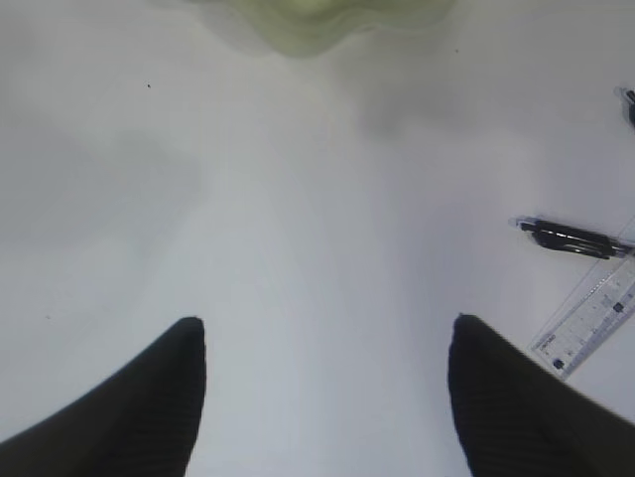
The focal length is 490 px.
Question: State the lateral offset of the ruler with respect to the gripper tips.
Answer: 15.9 centimetres to the right, approximately.

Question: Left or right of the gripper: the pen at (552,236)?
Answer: Right, I think.

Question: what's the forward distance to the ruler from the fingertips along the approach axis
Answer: 16.2 centimetres ahead.

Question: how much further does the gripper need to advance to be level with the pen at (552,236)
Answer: About 17.8 centimetres.

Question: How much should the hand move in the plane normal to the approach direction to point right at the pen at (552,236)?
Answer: Move 14.0 centimetres to the right and 4.3 centimetres down.

